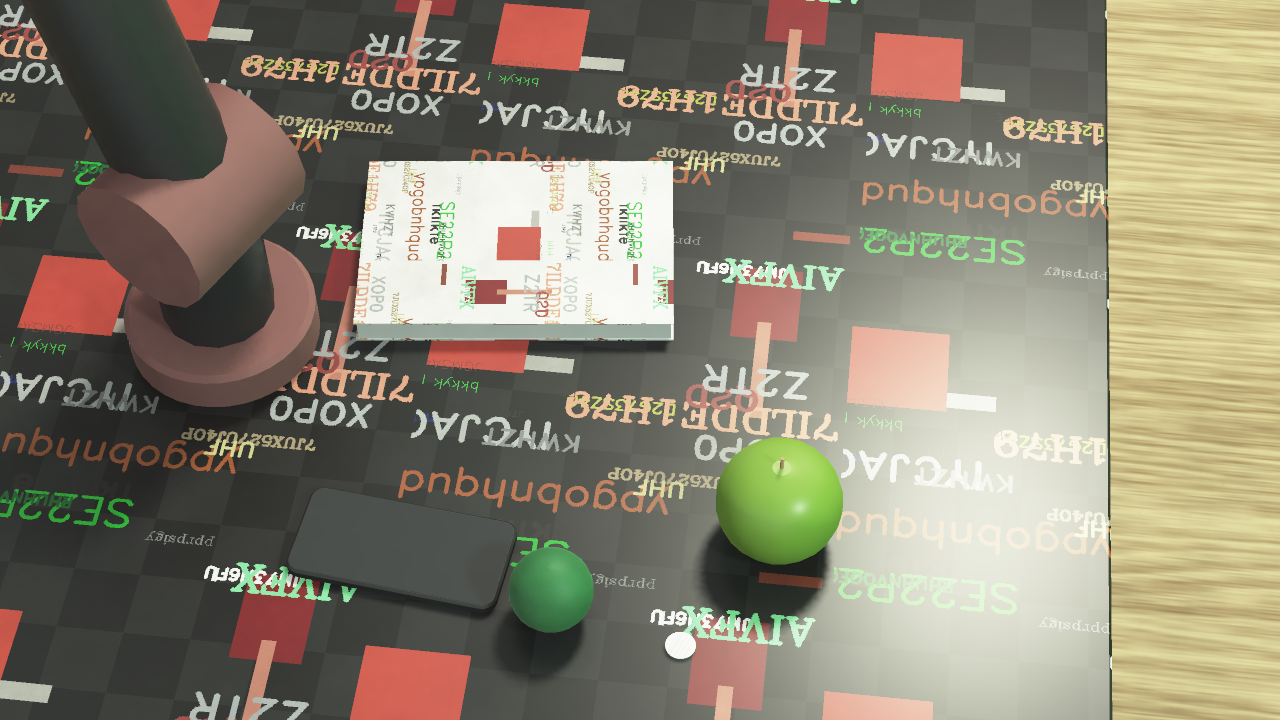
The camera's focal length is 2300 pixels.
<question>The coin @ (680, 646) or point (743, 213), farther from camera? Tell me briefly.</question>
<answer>Point (743, 213) is further away.</answer>
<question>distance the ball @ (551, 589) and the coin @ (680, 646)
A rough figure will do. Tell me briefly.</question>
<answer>0.1 meters</answer>
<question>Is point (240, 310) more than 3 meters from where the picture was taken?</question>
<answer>No</answer>
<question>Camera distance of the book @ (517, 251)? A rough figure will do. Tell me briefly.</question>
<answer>That's 1.6 meters.</answer>
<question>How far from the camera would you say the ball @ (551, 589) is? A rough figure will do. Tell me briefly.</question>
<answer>The ball @ (551, 589) sits about 1.4 meters away.</answer>
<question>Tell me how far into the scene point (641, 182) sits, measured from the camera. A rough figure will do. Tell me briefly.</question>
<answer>Close to 1.7 meters.</answer>
